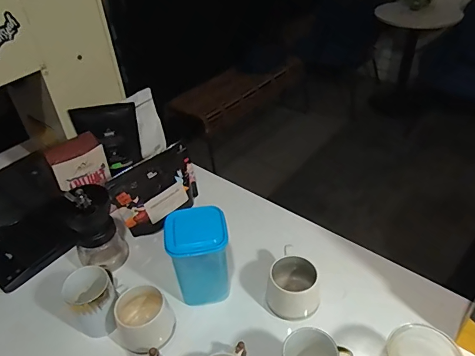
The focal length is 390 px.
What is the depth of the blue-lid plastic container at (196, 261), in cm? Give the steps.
Opposite edges: (191, 207), (205, 304)
True size ~ 16.6 cm
Size in pixels = sqrt((205 - 191)**2 + (304 - 207)**2) = 98 px
Distance from the camera = focal length * true size / size in pixels = 390 * 16.6 / 98 = 66.1 cm
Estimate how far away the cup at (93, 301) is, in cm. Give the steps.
Opposite edges: (90, 265), (90, 336)
True size ~ 11.8 cm
Size in pixels = 336 - 265 = 71 px
Distance from the camera = focal length * true size / size in pixels = 390 * 11.8 / 71 = 64.8 cm
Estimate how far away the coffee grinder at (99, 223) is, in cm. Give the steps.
Opposite edges: (80, 186), (113, 271)
True size ~ 16.9 cm
Size in pixels = sqrt((113 - 80)**2 + (271 - 186)**2) = 91 px
Distance from the camera = focal length * true size / size in pixels = 390 * 16.9 / 91 = 72.4 cm
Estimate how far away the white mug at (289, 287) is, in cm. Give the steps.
Opposite edges: (289, 244), (289, 320)
True size ~ 13.0 cm
Size in pixels = 320 - 244 = 76 px
Distance from the camera = focal length * true size / size in pixels = 390 * 13.0 / 76 = 66.7 cm
